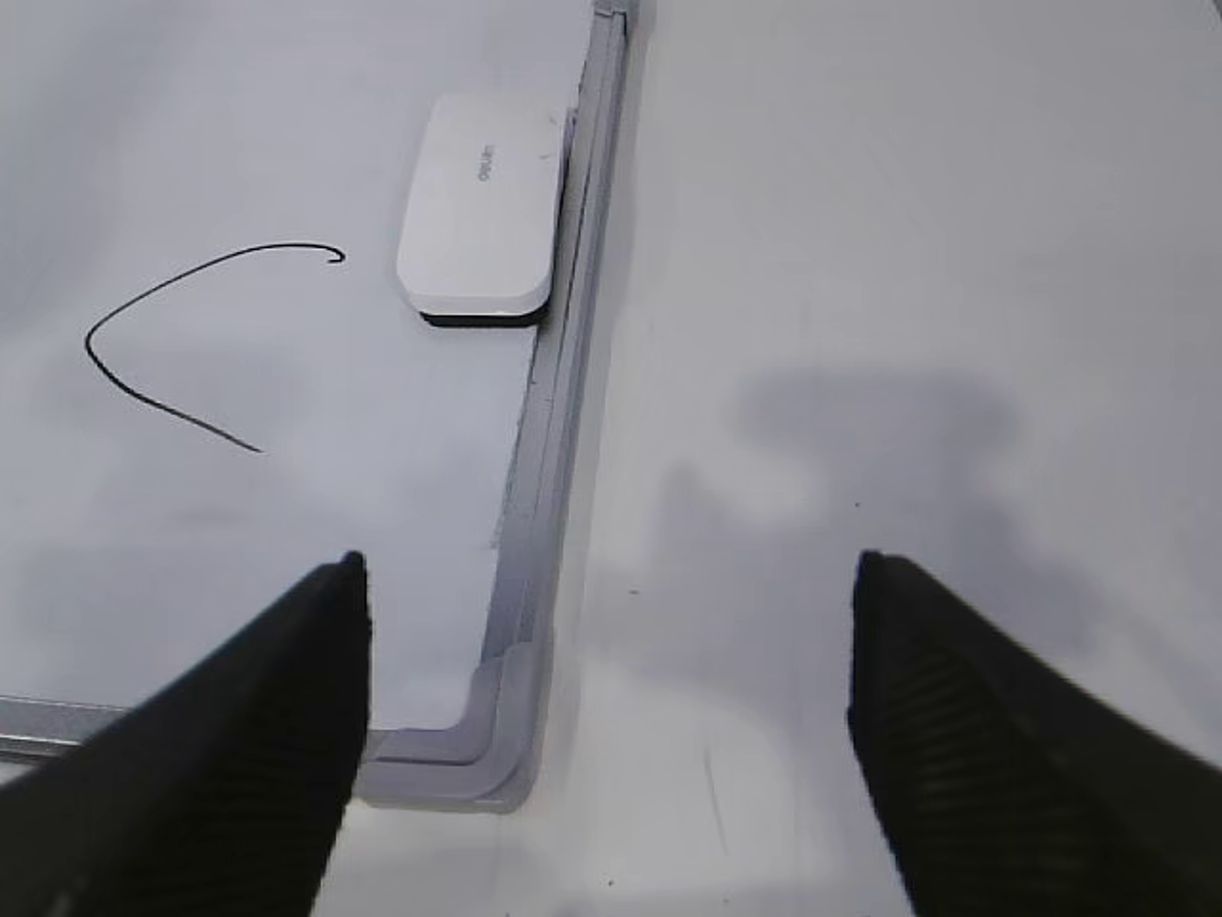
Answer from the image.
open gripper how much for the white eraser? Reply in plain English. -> 0.061 metres wide.
